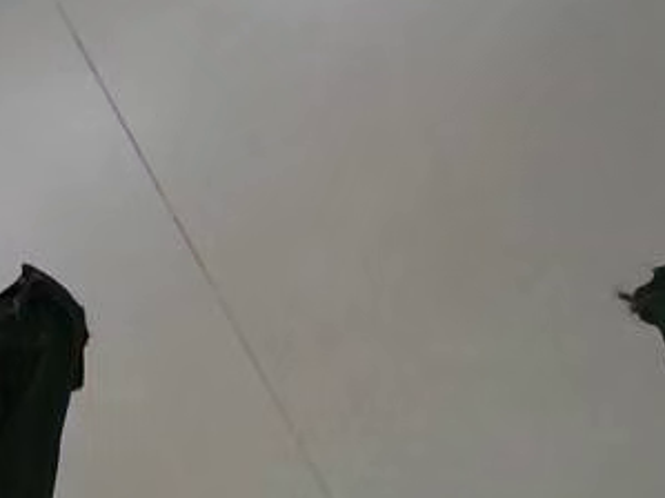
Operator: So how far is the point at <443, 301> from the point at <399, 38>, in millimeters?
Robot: 161mm.
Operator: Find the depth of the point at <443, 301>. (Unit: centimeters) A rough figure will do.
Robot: 56cm.
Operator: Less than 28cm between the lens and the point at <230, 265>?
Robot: No.
